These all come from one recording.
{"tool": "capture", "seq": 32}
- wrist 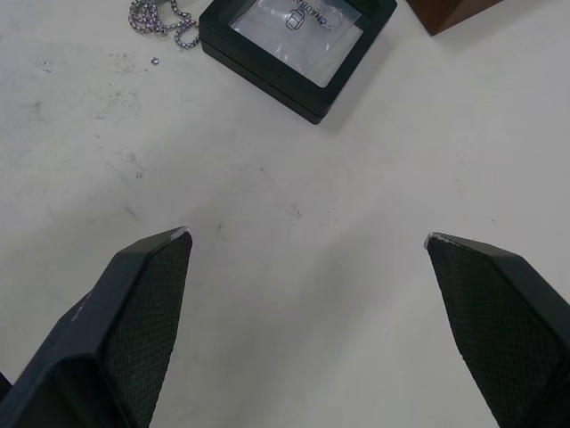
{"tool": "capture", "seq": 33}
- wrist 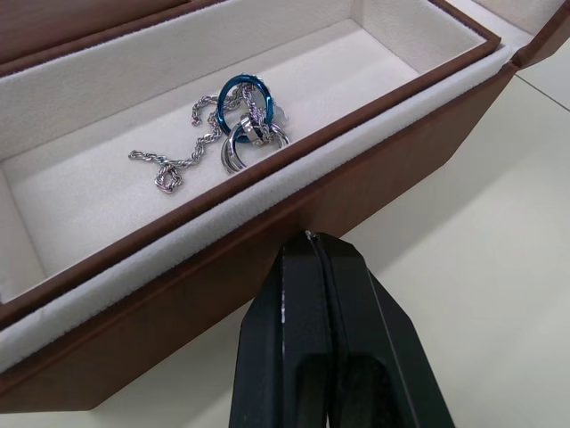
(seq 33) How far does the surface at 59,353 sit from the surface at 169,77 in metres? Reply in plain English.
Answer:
The vector from the surface at 169,77 to the surface at 59,353 has a length of 0.116 meters.
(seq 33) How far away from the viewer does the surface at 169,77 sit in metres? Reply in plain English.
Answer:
The surface at 169,77 lies at roughly 0.147 meters from the camera.
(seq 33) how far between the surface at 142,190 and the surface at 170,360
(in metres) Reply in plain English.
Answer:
Measured in 3D, the distance from the surface at 142,190 to the surface at 170,360 is 0.062 meters.
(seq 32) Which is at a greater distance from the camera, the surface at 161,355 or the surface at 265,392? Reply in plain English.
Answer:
Checking the surface at 161,355 against the surface at 265,392, the farther from the camera turns out to be the surface at 265,392.
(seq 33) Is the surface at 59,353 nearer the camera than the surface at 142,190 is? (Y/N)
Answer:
Y
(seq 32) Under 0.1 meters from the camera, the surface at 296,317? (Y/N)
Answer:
N
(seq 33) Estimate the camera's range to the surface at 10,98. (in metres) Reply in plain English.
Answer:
The z-distance from the camera to the surface at 10,98 is 0.114 meters.
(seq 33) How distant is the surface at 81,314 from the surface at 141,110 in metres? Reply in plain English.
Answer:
The vector from the surface at 141,110 to the surface at 81,314 has a length of 0.105 meters.
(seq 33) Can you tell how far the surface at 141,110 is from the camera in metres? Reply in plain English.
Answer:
The depth at the surface at 141,110 is 0.148 meters.
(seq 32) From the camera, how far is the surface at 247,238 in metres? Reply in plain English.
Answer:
As far as I can tell, the surface at 247,238 is 0.147 meters from the camera.
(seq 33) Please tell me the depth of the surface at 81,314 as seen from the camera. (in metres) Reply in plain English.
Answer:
The z-distance from the camera to the surface at 81,314 is 0.068 meters.
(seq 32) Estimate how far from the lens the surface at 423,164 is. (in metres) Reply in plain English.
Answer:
Relative to the camera, the surface at 423,164 sits at a depth of 0.166 meters.
